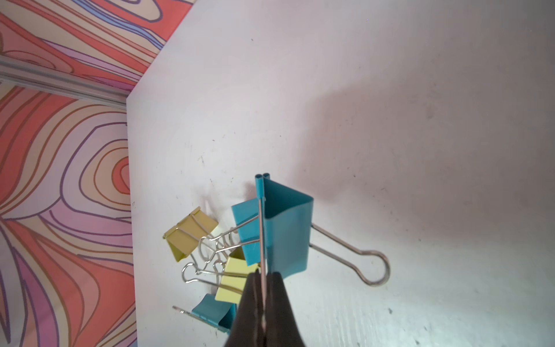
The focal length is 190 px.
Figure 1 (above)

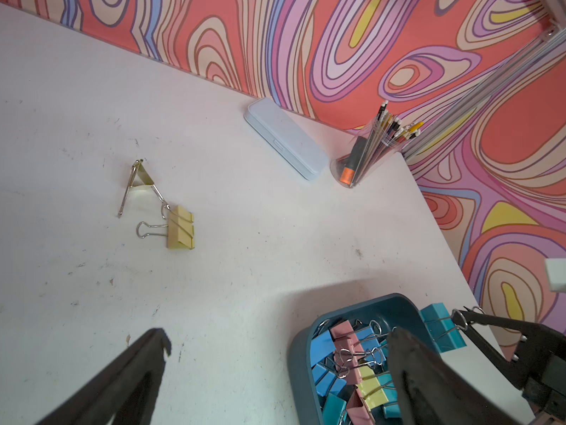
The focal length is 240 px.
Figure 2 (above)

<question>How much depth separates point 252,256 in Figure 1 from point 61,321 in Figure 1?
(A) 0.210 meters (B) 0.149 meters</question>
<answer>A</answer>
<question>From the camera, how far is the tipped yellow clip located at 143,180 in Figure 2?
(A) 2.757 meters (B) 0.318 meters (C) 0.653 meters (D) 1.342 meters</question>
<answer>B</answer>
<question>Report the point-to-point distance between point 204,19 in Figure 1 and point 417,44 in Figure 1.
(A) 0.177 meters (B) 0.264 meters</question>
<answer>B</answer>
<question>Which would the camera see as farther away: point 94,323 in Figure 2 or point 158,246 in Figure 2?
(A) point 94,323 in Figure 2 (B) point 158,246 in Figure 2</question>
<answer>B</answer>
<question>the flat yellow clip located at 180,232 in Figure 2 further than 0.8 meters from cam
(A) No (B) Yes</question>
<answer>A</answer>
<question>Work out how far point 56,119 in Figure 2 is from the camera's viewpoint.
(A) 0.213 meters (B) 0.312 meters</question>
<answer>B</answer>
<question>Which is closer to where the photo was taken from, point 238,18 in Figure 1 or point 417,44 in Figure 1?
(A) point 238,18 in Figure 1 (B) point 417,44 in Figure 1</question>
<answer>B</answer>
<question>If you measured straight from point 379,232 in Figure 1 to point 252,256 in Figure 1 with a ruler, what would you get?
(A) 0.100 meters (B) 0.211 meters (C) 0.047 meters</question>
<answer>A</answer>
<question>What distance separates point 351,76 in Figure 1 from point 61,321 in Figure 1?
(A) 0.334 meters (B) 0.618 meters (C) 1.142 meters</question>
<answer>B</answer>
